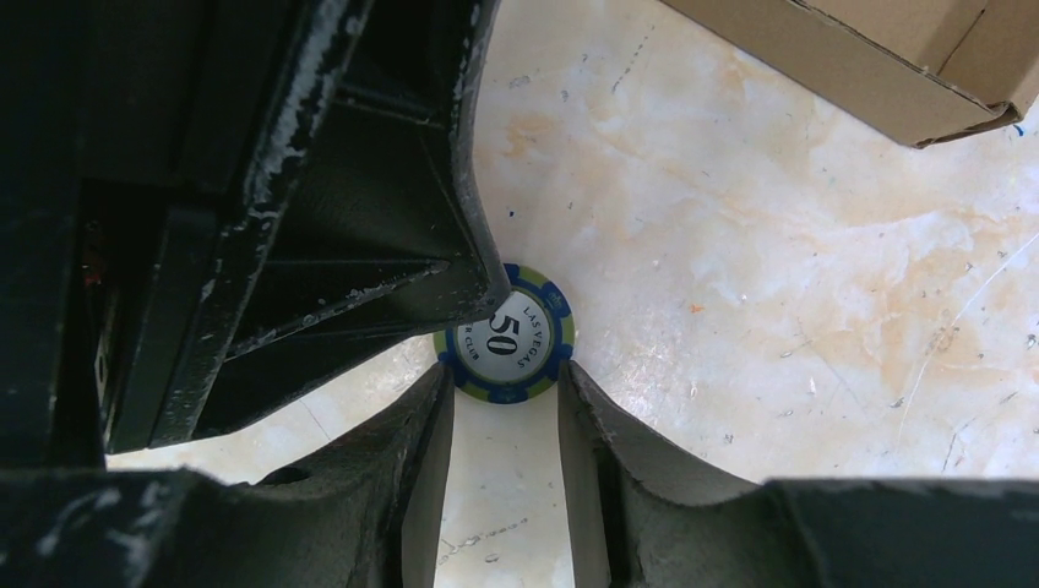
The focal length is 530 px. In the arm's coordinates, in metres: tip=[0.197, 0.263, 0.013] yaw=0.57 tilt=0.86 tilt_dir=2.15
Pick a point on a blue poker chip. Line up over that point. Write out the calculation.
Blue poker chip: at (502, 352)
Spot straight below the gripper: (505, 369)
Gap right in the image ≈ -0.001 m
Gap up in the image ≈ 0.006 m
Image right, in the arm's axes = (cos(yaw), sin(yaw)) = (cos(0.57), sin(0.57)) = (0.842, 0.540)
Image up, in the arm's axes = (-sin(yaw), cos(yaw)) = (-0.540, 0.842)
Move = gap right × image right + gap up × image up = -0.001 × (0.842, 0.540) + 0.006 × (-0.540, 0.842) = (-0.004, 0.005) m
New position = tip + move = (0.197, 0.263) + (-0.004, 0.005) = (0.193, 0.268) m
Distance to move = √((-0.004)² + 0.005²) = 0.006 m
Lined up to begin with (within 0.02 m)? 0.006 < 0.02, so yes
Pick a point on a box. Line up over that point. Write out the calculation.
Box: at (888, 60)
Spot straight below the gripper: (505, 369)
Gap right in the image ≈ 0.086 m
Gap up in the image ≈ 0.075 m
Image right, in the arm's axes = (cos(yaw), sin(yaw)) = (cos(0.57), sin(0.57)) = (0.842, 0.540)
Image up, in the arm's axes = (-sin(yaw), cos(yaw)) = (-0.540, 0.842)
Move = gap right × image right + gap up × image up = 0.086 × (0.842, 0.540) + 0.075 × (-0.540, 0.842) = (0.032, 0.110) m
New position = tip + move = (0.197, 0.263) + (0.032, 0.110) = (0.229, 0.373) m
Distance to move = √(0.032² + 0.110²) = 0.115 m
Lined up to begin with (within 0.02 m)? 0.115 ≥ 0.02, so no
